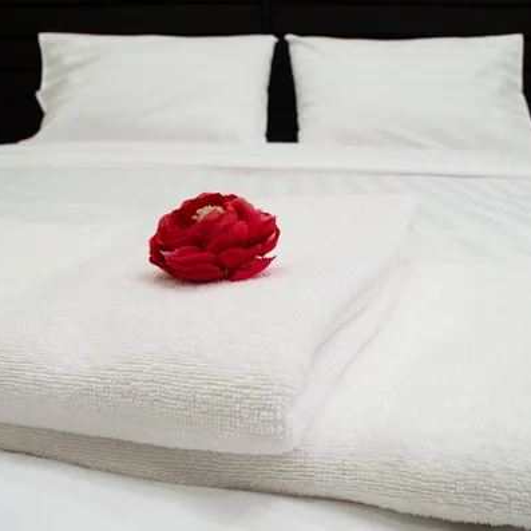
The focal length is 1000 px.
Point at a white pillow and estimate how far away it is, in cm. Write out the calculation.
Position in the image: (412, 91)
Endpoints: (294, 83), (524, 99)
Span in the image = √((524 − 294)² + (99 − 83)²) = 231 px
Actual span ≈ 66.0 cm
Distance = focal length × actual span / span in the image = 1000 × 66.0 / 231 = 285.7 cm
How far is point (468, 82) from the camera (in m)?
2.832
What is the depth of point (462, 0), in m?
3.260
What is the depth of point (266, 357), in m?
0.867
